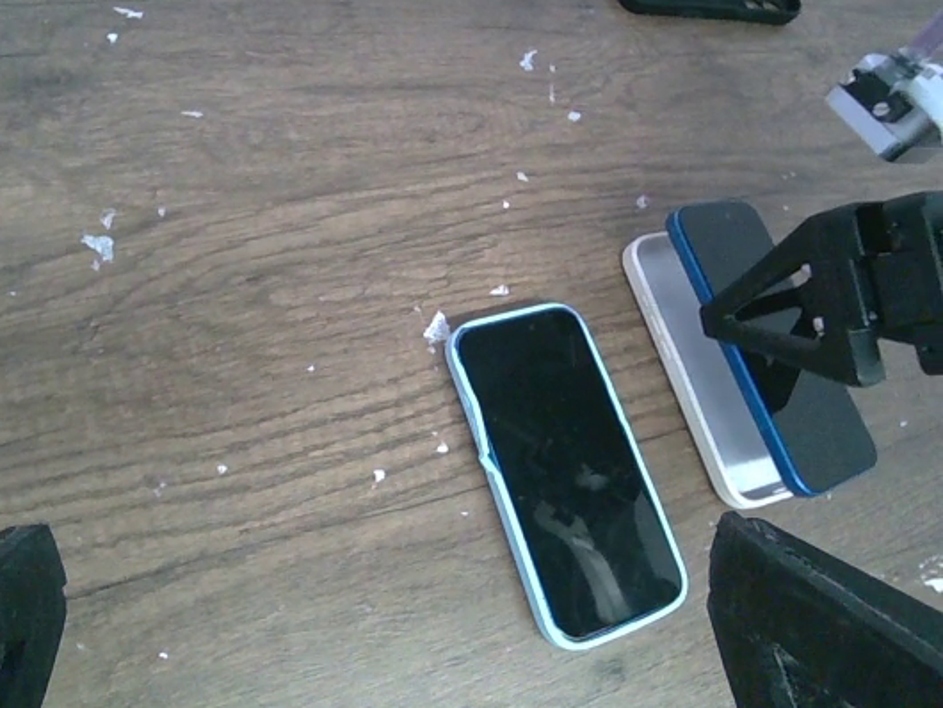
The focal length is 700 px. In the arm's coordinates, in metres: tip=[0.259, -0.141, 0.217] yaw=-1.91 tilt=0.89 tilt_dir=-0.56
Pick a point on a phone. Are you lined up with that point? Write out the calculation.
Phone: at (600, 570)
Spot straight below the gripper: (255, 604)
Gap right in the image: about 0.150 m
Gap up in the image: about 0.014 m
Image right, in the arm's axes = (cos(yaw), sin(yaw)) = (cos(-1.91), sin(-1.91)) = (-0.333, -0.943)
Image up, in the arm's axes = (-sin(yaw), cos(yaw)) = (0.943, -0.333)
Move = gap right * image right + gap up * image up = 0.150 * (-0.333, -0.943) + 0.014 * (0.943, -0.333) = (-0.037, -0.146) m
Goal = tip + move = (0.259, -0.141) + (-0.037, -0.146) = (0.222, -0.287) m
Length of the move = sqrt((-0.037)^2 + (-0.146)^2) = 0.151 m
Lined up (within 0.02 m)? 0.151 >= 0.02, so no
